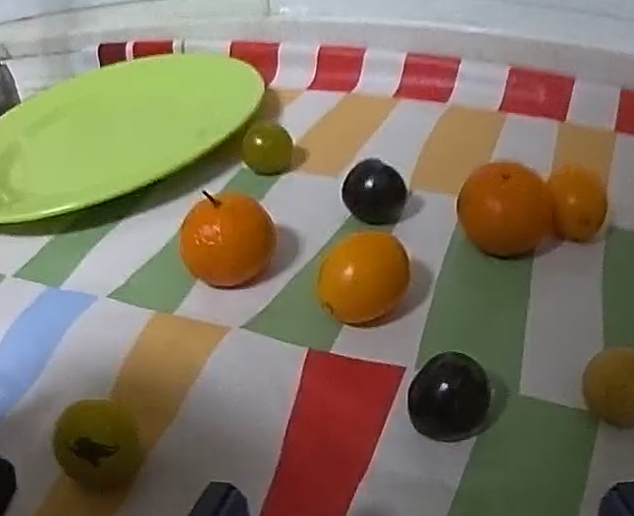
Question: Which is closest to the camera between pixel <215, 217> and pixel <58, 511>?
Answer: pixel <58, 511>

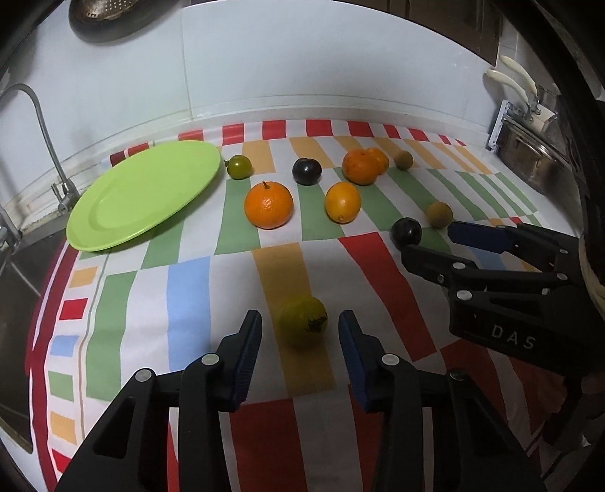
Question: Which is closest to the camera between pixel <451, 416> and pixel <105, 293>?
Answer: pixel <451, 416>

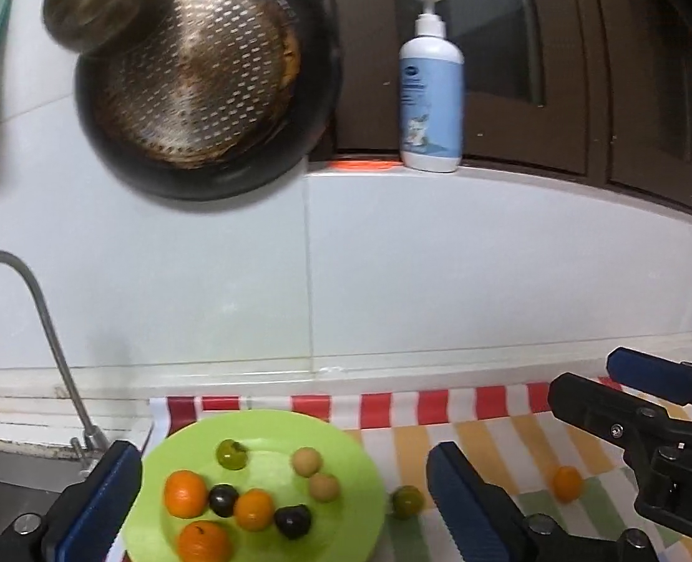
Question: Which is closest to the camera between pixel <487, 46> and pixel <224, 120>?
Answer: pixel <224, 120>

